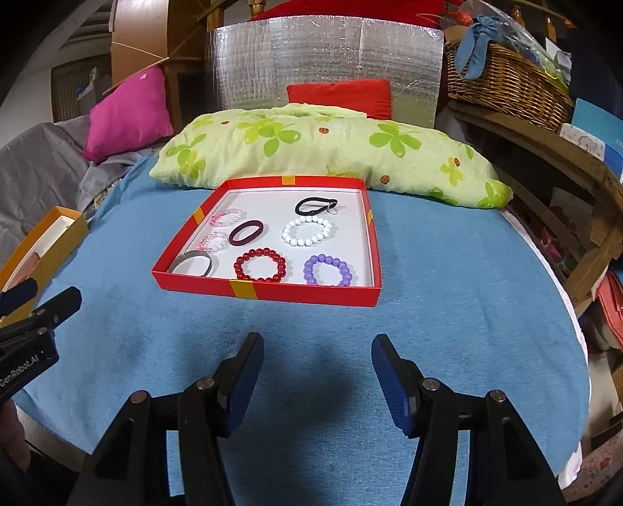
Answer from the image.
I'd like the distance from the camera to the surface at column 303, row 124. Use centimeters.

The surface at column 303, row 124 sits about 40.2cm away.

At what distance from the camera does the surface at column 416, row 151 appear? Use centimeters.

Estimated at 38.3cm.

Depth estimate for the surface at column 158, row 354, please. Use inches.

Depth: 7.8in.

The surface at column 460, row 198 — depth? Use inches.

15.9in, roughly.

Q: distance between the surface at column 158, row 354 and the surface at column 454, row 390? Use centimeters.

I get 29.1cm.

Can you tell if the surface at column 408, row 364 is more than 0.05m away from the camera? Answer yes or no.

yes

